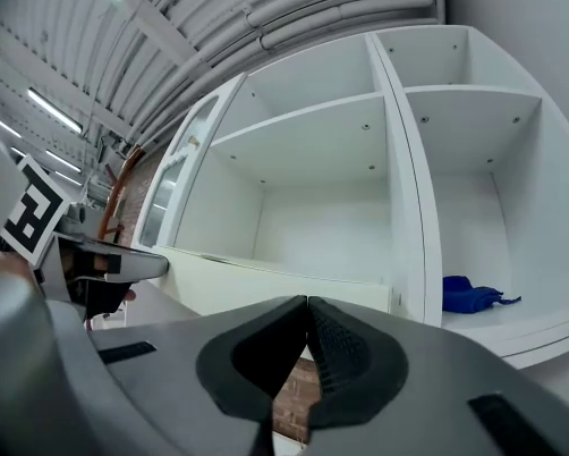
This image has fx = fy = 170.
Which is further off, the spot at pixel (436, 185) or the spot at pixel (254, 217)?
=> spot at pixel (254, 217)
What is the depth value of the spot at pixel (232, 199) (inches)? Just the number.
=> 18.0
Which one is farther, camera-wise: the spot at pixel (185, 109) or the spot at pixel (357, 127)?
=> spot at pixel (185, 109)
